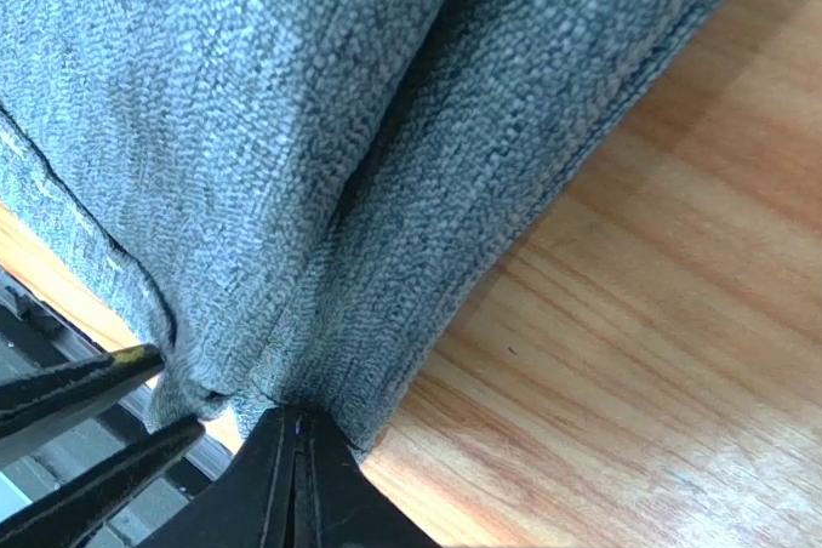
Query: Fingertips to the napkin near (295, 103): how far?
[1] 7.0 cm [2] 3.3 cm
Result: [1]
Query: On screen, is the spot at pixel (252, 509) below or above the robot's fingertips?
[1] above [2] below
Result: [2]
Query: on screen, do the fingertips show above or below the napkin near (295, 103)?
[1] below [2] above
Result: [1]
